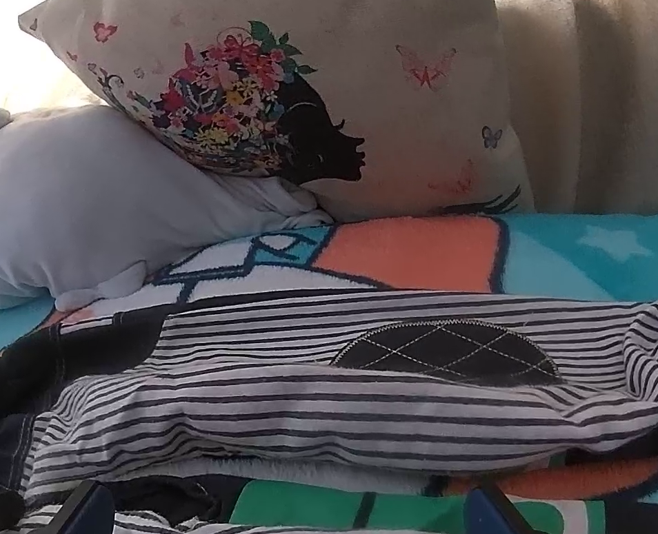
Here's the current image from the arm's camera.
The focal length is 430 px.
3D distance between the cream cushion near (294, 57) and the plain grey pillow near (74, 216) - 22 cm
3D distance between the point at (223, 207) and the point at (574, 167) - 32 cm
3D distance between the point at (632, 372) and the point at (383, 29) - 23 cm
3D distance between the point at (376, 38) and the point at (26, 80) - 39 cm
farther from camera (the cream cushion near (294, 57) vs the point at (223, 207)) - the point at (223, 207)
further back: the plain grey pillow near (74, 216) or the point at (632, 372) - the plain grey pillow near (74, 216)
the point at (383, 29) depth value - 24 cm
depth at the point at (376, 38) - 24 cm
